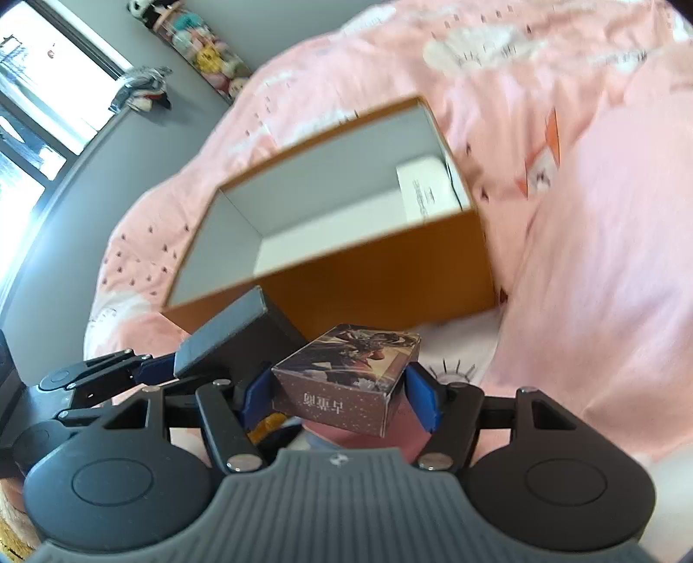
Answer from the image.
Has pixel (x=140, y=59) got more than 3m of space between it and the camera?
No.
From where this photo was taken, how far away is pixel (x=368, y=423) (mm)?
Roughly 112mm from the viewpoint.
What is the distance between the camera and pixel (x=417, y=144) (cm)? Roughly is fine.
About 35cm from the camera.
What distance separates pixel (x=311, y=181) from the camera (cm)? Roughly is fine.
40cm.
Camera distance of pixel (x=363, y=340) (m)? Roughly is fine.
The camera is 0.15m from pixel (x=363, y=340).
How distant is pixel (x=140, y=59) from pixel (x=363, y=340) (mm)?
Roughly 2145mm in a straight line.
